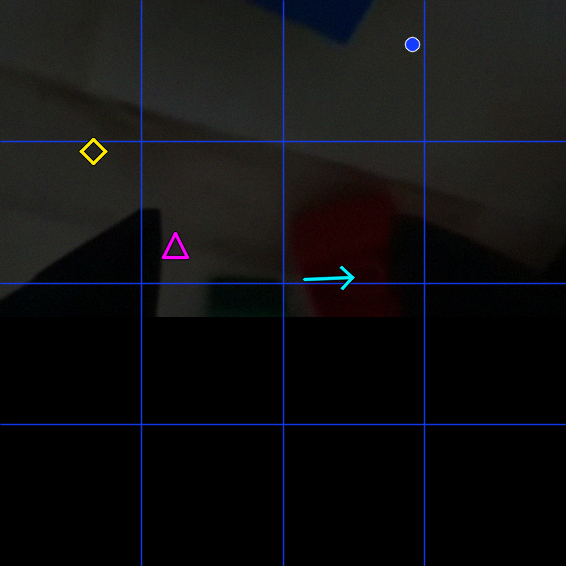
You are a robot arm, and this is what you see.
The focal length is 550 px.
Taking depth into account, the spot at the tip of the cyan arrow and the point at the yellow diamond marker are 8.4 centimetres apart.
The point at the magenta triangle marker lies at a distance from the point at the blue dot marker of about 9.3 centimetres.
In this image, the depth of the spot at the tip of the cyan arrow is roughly 16.7 centimetres.
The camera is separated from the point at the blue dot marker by 14.4 centimetres.
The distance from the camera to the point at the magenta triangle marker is 17.2 centimetres.
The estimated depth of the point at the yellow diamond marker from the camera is 15.0 centimetres.
